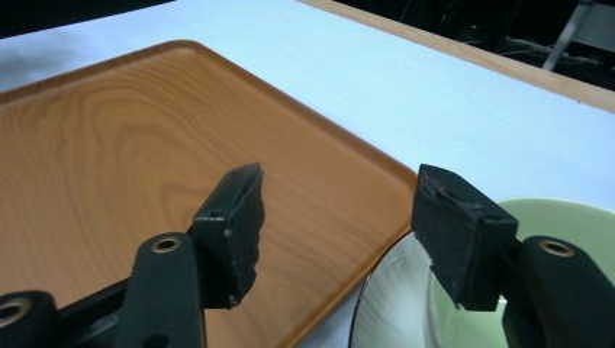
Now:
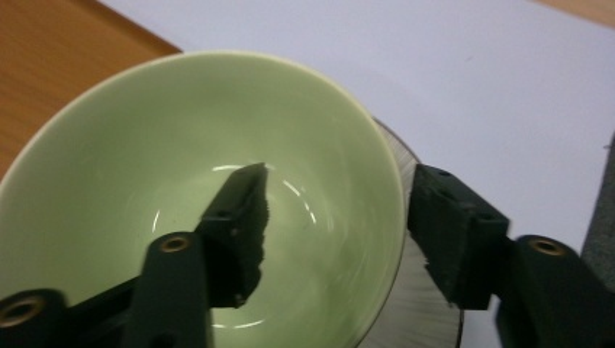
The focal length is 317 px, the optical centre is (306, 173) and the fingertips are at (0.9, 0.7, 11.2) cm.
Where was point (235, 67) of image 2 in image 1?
[570, 213]
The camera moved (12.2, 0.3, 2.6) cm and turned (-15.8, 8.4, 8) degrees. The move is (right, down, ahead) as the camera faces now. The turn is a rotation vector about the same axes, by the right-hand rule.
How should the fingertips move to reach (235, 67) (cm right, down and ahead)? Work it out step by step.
In image 1: (570, 213)
Lens distortion: small
With the camera's turn undone = (570, 213) rotated by (15.8, -8.4, -8) degrees = (500, 94)
Shift in x = 500 - 235 = 265 px
Pixels from centre = 500 - 306 = 194 px
Depth = (focal length × move right - pixels from centre × move ahead) / shift = (317 × 12.2 - 194 × 2.6) / 265 = (3867.4 - 504.4) / 265 = 3363 / 265 = 12.7 cm
Right of the camera = (x - centre x) × depth / focal length = (235 - 306) × 12.7 / 317 = -2.8 cm
Down from the camera = (y - centre y) × depth / focal length = (67 - 173) × 12.7 / 317 = -4.2 cm
Offset = (right, down, depth) - fingertips = (-2.8, -4.2, 12.7) - (0.9, 0.7, 11.2) = (-3.7, -4.9, 1.5) cm
Would closing now pinch that exact spot? no
